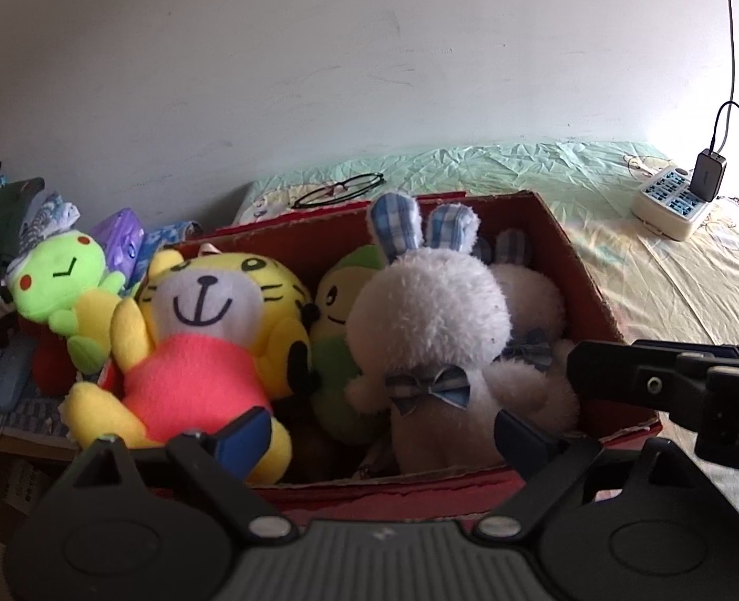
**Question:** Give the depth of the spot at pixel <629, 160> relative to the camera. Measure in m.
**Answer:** 0.52 m

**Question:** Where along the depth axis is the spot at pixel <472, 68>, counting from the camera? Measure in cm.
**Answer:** 52 cm

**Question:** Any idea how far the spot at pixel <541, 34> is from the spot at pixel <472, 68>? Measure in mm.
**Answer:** 133 mm

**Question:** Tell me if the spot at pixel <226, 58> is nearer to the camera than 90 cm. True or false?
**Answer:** True

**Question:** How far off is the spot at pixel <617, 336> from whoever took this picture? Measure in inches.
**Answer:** 6 in

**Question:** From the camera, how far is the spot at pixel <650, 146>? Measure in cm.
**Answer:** 56 cm

